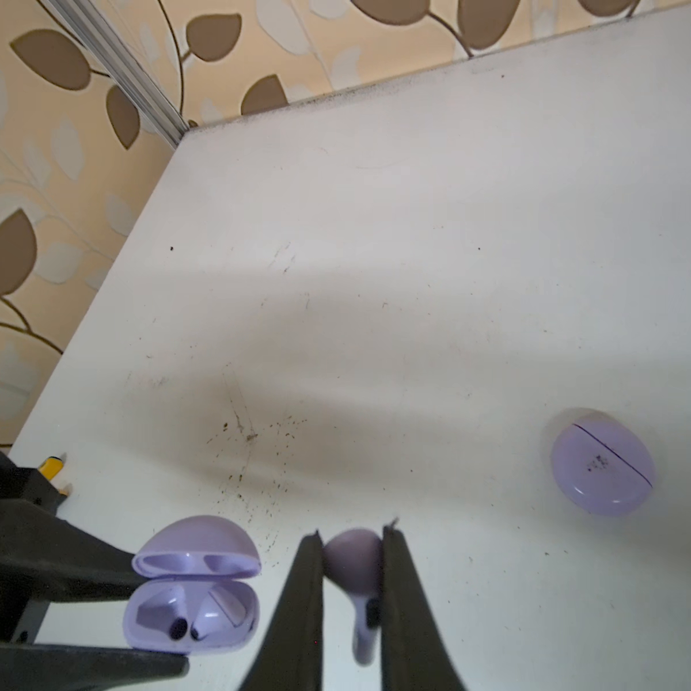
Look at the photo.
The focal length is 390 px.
Query: Suppose the lavender earbud at column 353, row 550 is dragged straight away from the lid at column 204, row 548. Which way does it move in the camera's view, left or right?
Result: right
Query: To hold on to the lid with a single half-width crop, which side should I cut away, right or left?
Result: right
Query: If a photographer sorted just the lid and the lavender earbud at column 353, row 550 into near and far layers, would the lid go in the background or the foreground?
Result: the background
